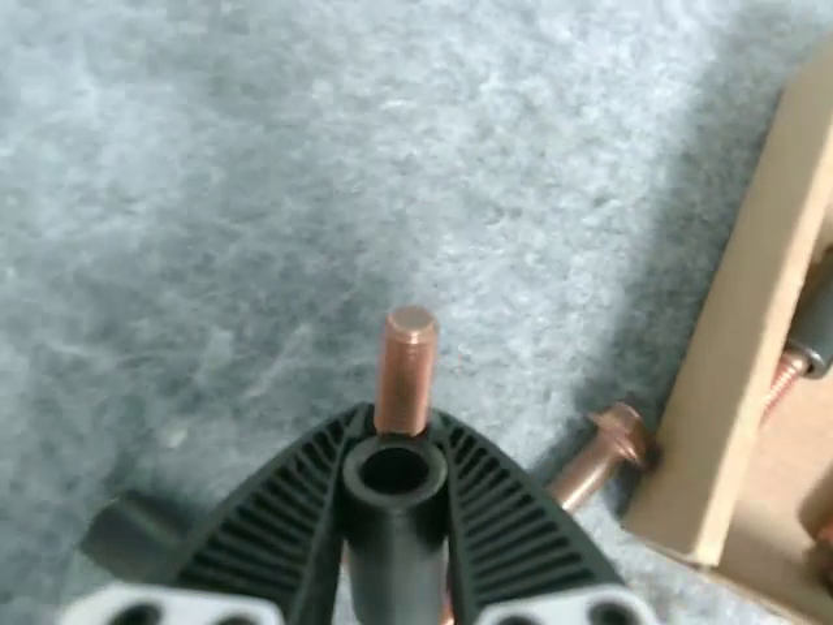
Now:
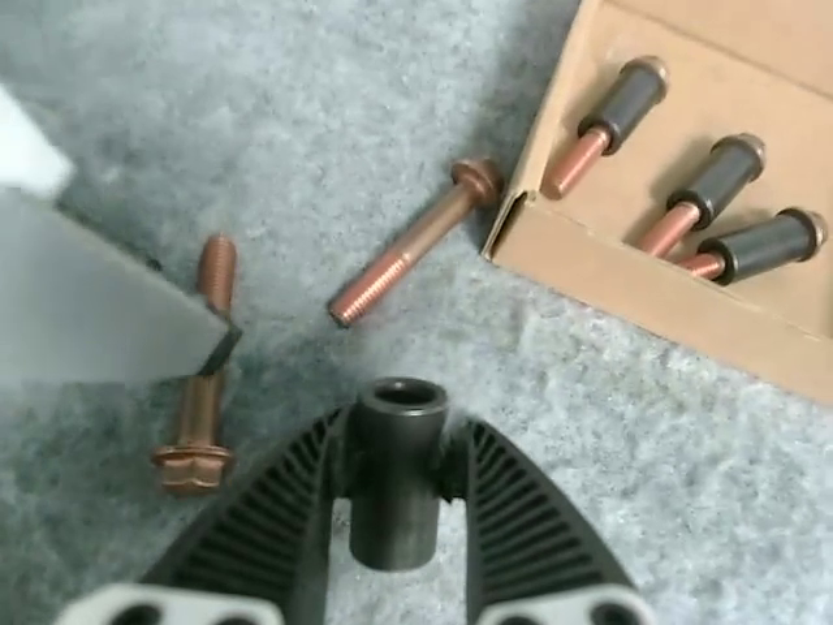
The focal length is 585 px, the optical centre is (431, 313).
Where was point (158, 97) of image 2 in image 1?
[228, 310]
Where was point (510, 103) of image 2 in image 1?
[670, 285]
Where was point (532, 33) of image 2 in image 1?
[708, 163]
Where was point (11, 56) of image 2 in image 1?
[54, 259]
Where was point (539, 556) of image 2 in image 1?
on the gripper
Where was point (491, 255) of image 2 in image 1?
[632, 533]
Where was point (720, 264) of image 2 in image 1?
out of view
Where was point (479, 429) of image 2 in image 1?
on the gripper
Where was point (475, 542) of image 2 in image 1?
on the gripper
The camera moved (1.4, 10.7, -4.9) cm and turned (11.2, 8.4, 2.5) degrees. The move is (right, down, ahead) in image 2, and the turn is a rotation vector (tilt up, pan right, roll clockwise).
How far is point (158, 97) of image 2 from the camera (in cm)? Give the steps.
Match in image 1: (228, 310)
Lens distortion: small
With the camera's turn undone = (228, 310) rotated by (-11.2, -8.4, -2.5) degrees = (123, 441)
Disparity in y = 441 - 97 = 344 px
Pixels from centre = 441 - 313 = 128 px
Depth = (focal length × move down - pixels from centre × move ahead) / disparity = (585 × 10.7 - 128 × (-4.9)) / 344 = (6259.5 - (-627.2)) / 344 = 6886.7 / 344 = 20.0 cm
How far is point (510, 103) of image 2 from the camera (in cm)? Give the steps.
Match in image 1: (670, 285)
Lens distortion: small
With the camera's turn undone = (670, 285) rotated by (-11.2, -8.4, -2.5) degrees = (577, 391)
Disparity in y = 391 - 103 = 288 px
Pixels from centre = 391 - 313 = 78 px
Depth = (focal length × move down - pixels from centre × move ahead) / disparity = (585 × 10.7 - 78 × (-4.9)) / 288 = (6259.5 - (-382.2)) / 288 = 6641.7 / 288 = 23.1 cm
